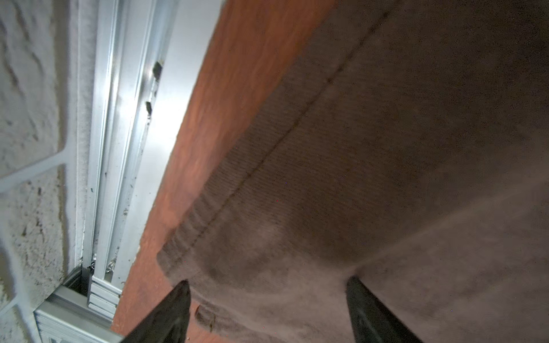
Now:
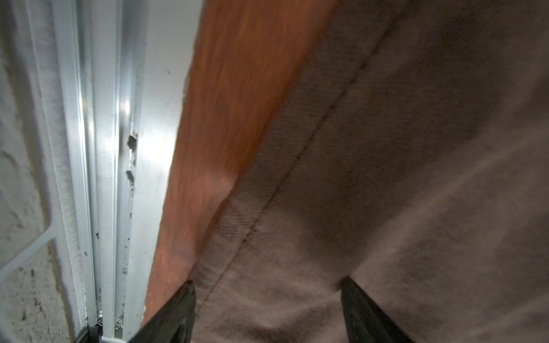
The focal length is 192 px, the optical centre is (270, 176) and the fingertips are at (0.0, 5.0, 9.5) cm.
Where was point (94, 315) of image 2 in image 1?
[88, 256]
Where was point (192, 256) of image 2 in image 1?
[194, 197]
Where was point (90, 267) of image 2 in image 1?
[94, 206]
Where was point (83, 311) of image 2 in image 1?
[79, 250]
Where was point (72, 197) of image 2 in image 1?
[89, 127]
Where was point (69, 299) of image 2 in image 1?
[68, 232]
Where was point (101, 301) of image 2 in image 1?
[98, 242]
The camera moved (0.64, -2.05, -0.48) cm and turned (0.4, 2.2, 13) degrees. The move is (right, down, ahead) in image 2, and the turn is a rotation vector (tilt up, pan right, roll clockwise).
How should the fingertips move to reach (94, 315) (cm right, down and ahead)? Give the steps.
In image 1: (88, 256)
Lens distortion: small, but non-square pixels can throw off triangulation
Depth by eye ≈ 19.5 cm
Right of the camera ≈ -18.0 cm
Down from the camera ≈ 13.3 cm
From the fingertips = (right, down, depth) − fingertips = (-18.0, 13.3, 19.5) − (0.0, 5.0, 9.5) = (-18.0, 8.3, 10.0) cm
Would the fingertips close on that exact spot? no
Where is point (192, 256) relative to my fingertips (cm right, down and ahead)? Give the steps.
In image 1: (194, 197)
Lens distortion: small, but non-square pixels can throw off triangulation
Depth by eye ≈ 9.6 cm
Right of the camera ≈ -3.9 cm
Down from the camera ≈ 3.8 cm
From the fingertips = (right, down, depth) − fingertips = (-3.9, 3.8, 9.6) − (0.0, 5.0, 9.5) = (-3.9, -1.2, 0.1) cm
Would the fingertips close on that exact spot? maybe
